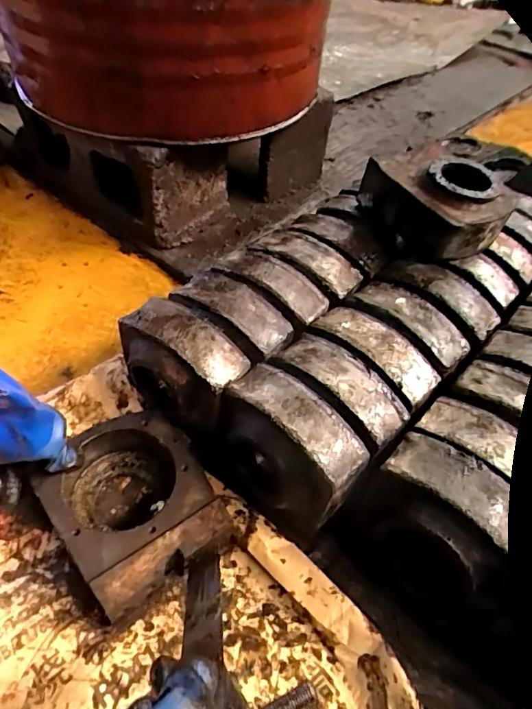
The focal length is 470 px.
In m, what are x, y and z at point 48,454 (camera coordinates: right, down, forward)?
(-0.213, 0.098, 0.458)

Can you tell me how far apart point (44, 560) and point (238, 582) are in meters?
0.215

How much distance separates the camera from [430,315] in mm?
569

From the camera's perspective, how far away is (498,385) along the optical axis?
51.1 cm

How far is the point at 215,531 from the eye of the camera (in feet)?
1.589

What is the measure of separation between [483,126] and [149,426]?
118.6cm

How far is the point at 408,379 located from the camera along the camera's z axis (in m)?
0.520

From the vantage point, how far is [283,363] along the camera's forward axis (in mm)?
517

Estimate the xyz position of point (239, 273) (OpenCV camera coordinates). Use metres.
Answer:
(-0.034, -0.103, 0.600)

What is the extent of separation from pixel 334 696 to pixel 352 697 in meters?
0.017

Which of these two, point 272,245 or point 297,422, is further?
point 272,245

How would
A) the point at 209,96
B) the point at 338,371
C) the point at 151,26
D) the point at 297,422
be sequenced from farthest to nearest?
the point at 209,96 → the point at 151,26 → the point at 338,371 → the point at 297,422

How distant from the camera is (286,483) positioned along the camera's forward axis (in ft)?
1.578

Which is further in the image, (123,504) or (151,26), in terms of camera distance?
(151,26)

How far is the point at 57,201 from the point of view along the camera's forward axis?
98.4 centimetres

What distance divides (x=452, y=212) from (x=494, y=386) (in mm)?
224

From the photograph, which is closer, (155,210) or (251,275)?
(251,275)

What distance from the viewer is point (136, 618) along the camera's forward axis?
1.615 feet

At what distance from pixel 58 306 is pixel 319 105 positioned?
0.610 metres

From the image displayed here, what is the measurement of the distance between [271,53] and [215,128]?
132 mm

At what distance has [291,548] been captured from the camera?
0.521 meters

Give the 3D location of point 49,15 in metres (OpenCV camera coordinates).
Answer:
(-0.302, -0.471, 0.651)

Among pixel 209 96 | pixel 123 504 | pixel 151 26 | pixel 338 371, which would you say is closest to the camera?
pixel 338 371
